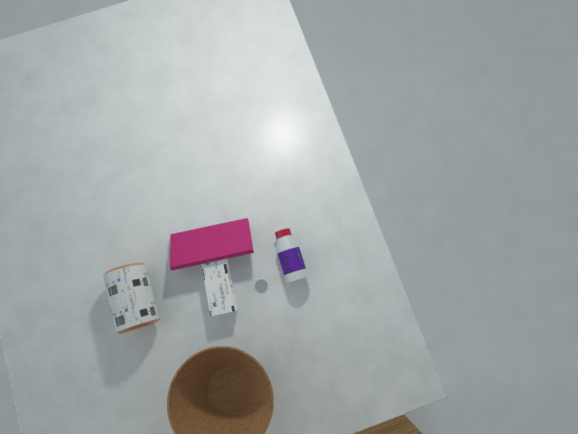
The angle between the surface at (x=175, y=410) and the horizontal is 70°.
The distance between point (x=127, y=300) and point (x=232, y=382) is 0.237 meters.
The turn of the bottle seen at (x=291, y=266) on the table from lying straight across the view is 73°.
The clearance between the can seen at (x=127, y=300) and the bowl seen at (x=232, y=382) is 0.098 meters.
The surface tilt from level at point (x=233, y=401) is 0°.
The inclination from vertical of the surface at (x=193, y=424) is 26°.
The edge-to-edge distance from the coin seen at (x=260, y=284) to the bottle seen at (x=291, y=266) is 0.038 meters.
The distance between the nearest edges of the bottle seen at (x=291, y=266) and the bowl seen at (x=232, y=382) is 0.143 meters.
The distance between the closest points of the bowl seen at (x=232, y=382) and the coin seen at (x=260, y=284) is 0.122 meters.
